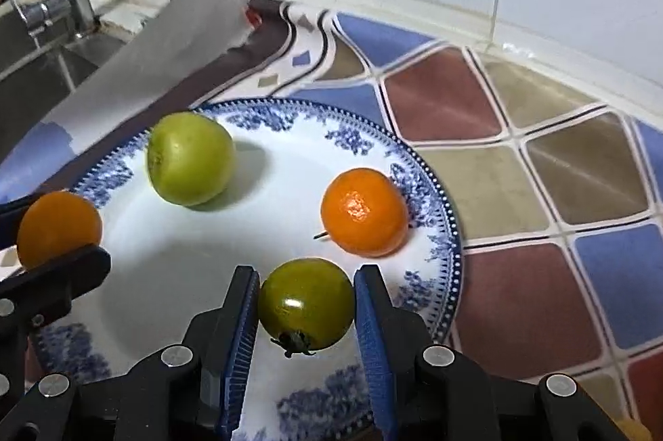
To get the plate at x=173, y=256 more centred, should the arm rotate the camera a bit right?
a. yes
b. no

b

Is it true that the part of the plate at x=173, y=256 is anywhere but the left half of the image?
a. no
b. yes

a

